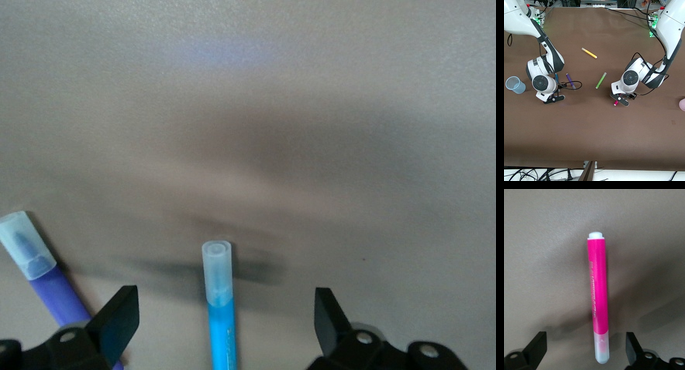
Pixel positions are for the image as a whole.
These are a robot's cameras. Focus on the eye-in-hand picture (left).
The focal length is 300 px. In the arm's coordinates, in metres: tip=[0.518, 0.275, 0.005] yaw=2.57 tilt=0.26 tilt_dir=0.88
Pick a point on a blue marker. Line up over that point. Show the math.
Blue marker: pixel (222, 324)
Where the gripper would land: (230, 290)
Gap right in the image: about -0.006 m
Gap up in the image: about -0.023 m
Image right, in the arm's axes = (cos(yaw), sin(yaw)) = (cos(2.57), sin(2.57)) = (-0.841, 0.541)
Image up, in the arm's axes = (-sin(yaw), cos(yaw)) = (-0.541, -0.841)
Move = gap right * image right + gap up * image up = -0.006 * (-0.841, 0.541) + (-0.023) * (-0.541, -0.841) = (0.017, 0.016) m
New position = tip + move = (0.518, 0.275) + (0.017, 0.016) = (0.535, 0.291) m
Length of the move = sqrt(0.017^2 + 0.016^2) = 0.023 m
Lined up before moving (within 0.02 m)? 0.023 >= 0.02, so no
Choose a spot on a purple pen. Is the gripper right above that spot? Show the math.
Purple pen: pixel (39, 270)
Where the gripper would land: (230, 290)
Gap right in the image: about -0.104 m
Gap up in the image: about 0.014 m
Image right, in the arm's axes = (cos(yaw), sin(yaw)) = (cos(2.57), sin(2.57)) = (-0.841, 0.541)
Image up, in the arm's axes = (-sin(yaw), cos(yaw)) = (-0.541, -0.841)
Move = gap right * image right + gap up * image up = -0.104 * (-0.841, 0.541) + 0.014 * (-0.541, -0.841) = (0.080, -0.068) m
New position = tip + move = (0.518, 0.275) + (0.080, -0.068) = (0.598, 0.207) m
Length of the move = sqrt(0.080^2 + (-0.068)^2) = 0.105 m
Lined up (within 0.02 m)? 0.105 >= 0.02, so no
